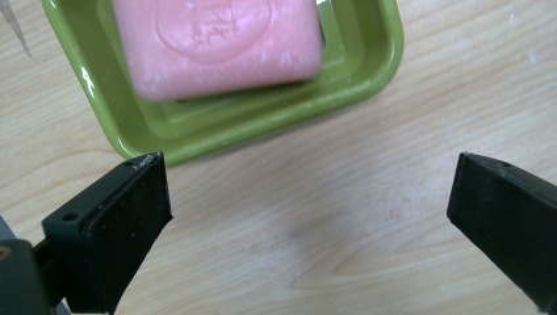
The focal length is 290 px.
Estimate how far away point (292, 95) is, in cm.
13.7
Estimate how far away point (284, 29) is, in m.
0.103
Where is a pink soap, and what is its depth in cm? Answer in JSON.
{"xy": [208, 46], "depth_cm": 10.3}
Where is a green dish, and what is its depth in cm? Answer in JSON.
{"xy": [196, 134], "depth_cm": 12.7}
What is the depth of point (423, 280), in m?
0.176
